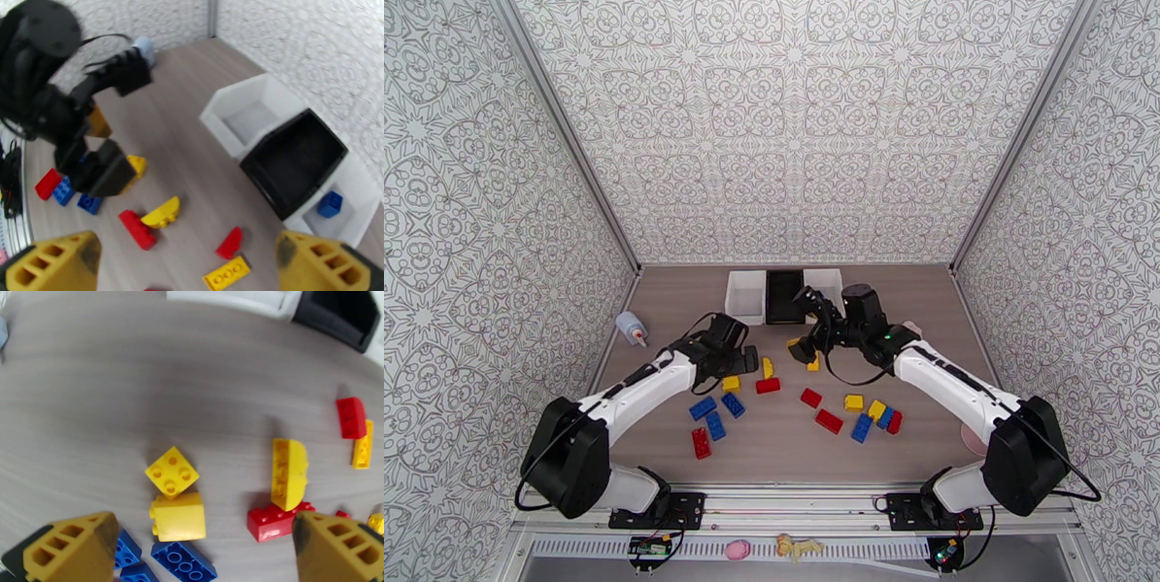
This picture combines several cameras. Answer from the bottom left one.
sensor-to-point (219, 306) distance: 17.9 cm
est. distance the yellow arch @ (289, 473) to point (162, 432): 11.5 cm
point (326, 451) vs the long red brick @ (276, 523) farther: Point (326, 451)
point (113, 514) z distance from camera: 8.9 cm
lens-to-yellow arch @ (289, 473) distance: 15.5 cm
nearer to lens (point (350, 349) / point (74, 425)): Point (74, 425)
